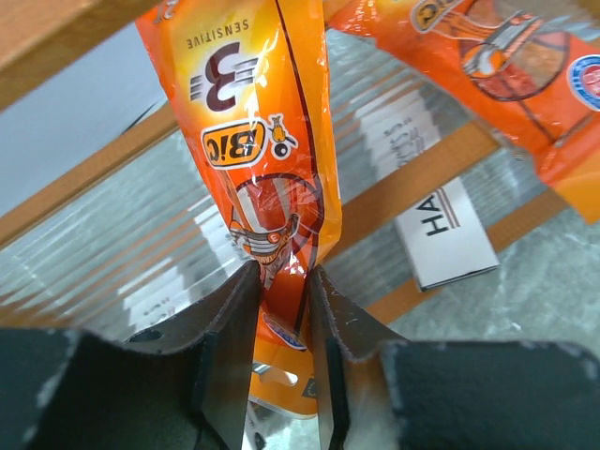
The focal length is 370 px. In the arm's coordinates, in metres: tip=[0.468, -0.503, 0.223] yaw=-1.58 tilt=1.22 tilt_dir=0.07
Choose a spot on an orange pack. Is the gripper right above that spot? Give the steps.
Orange pack: pixel (523, 74)
Where the gripper would land: (284, 270)
Error right in the picture ≈ 0.102 m
Error up in the picture ≈ 0.082 m
Picture right, in the arm's axes = (cos(yaw), sin(yaw)) = (cos(-1.58), sin(-1.58)) = (-0.009, -1.000)
Picture up, in the arm's axes = (-sin(yaw), cos(yaw)) = (1.000, -0.009)
Move = error right × picture right + error up × picture up = 0.102 × (-0.009, -1.000) + 0.082 × (1.000, -0.009) = (0.081, -0.103) m
Target = tip + move = (0.468, -0.503) + (0.081, -0.103) = (0.549, -0.606) m
Length of the move = √(0.081² + (-0.103)²) = 0.131 m
Lined up (within 0.02 m)? 0.131 ≥ 0.02, so no
